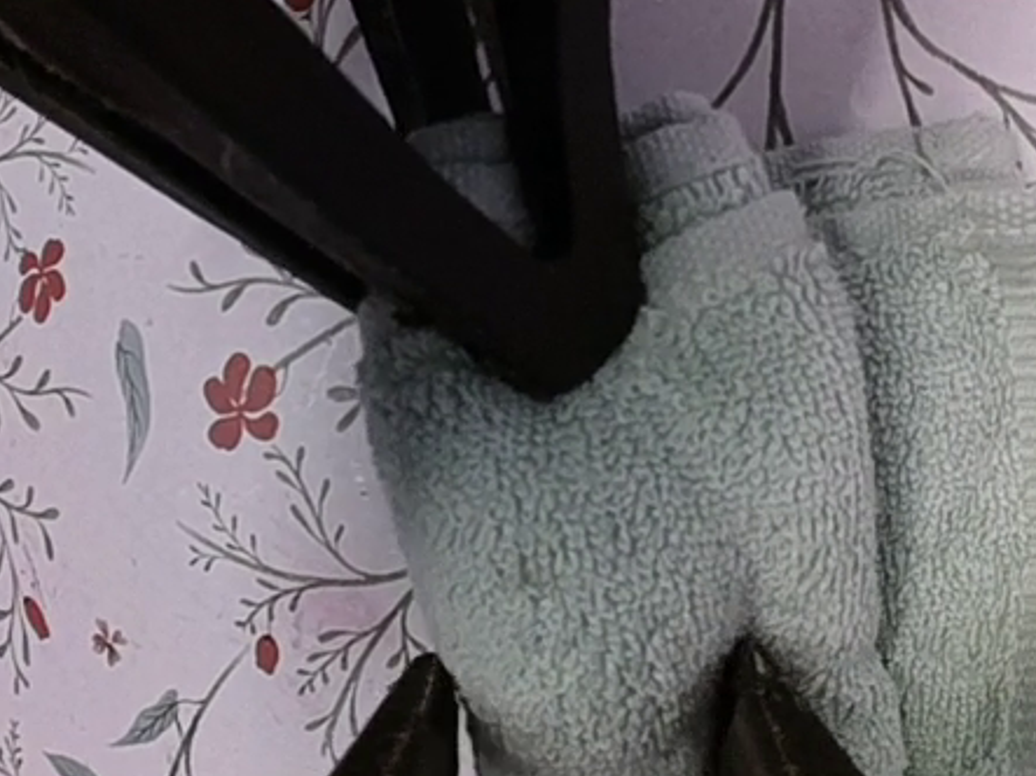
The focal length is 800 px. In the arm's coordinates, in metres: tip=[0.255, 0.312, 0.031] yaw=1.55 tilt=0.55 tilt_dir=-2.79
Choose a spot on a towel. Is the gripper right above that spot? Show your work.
Towel: pixel (599, 538)
Spot straight below the gripper: (589, 685)
Gap right in the picture ≈ 0.005 m
Gap up in the picture ≈ 0.025 m
Picture right, in the arm's axes = (cos(yaw), sin(yaw)) = (cos(1.55), sin(1.55)) = (0.021, 1.000)
Picture up, in the arm's axes = (-sin(yaw), cos(yaw)) = (-1.000, 0.021)
Move = gap right · picture right + gap up · picture up = 0.005 · (0.021, 1.000) + 0.025 · (-1.000, 0.021) = (-0.025, 0.006) m
Target = tip + move = (0.255, 0.312) + (-0.025, 0.006) = (0.230, 0.318) m
Distance to move = √((-0.025)² + 0.006²) = 0.026 m
Lined up (within 0.02 m)? 0.026 ≥ 0.02, so no
